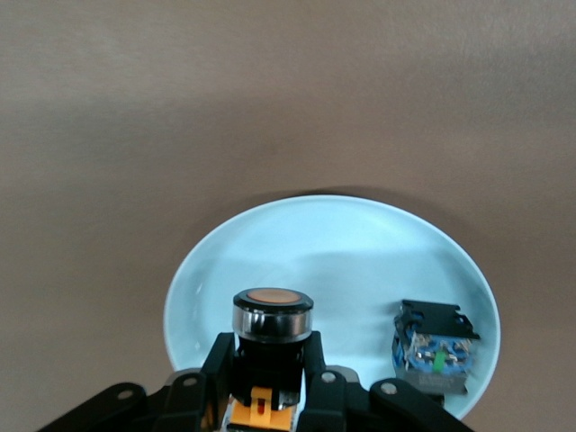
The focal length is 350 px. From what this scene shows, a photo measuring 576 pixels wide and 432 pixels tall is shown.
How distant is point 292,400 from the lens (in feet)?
0.471

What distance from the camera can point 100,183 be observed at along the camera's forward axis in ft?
0.630

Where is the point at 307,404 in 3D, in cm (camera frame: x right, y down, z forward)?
(0.5, 5.3, 9.9)

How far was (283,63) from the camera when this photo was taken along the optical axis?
0.525ft

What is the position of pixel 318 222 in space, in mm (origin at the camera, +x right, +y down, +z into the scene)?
(14, 2, 185)

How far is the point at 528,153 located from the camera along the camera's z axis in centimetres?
16.4

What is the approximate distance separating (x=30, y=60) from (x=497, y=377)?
12.40 inches

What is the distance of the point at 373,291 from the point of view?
19.9 cm

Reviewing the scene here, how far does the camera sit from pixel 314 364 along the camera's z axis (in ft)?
0.429

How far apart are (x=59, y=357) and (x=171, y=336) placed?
106 millimetres

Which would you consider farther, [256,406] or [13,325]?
[13,325]

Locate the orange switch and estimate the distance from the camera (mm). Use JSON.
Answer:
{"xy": [272, 327], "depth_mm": 141}

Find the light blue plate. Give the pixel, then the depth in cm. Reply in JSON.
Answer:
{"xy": [333, 252], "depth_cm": 19.2}

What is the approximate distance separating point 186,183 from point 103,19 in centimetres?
8.4

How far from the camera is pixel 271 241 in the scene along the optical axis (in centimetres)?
19.3

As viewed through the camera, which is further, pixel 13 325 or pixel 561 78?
pixel 13 325

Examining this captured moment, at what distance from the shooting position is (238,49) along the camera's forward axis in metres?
0.160

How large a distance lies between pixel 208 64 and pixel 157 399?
0.142 meters
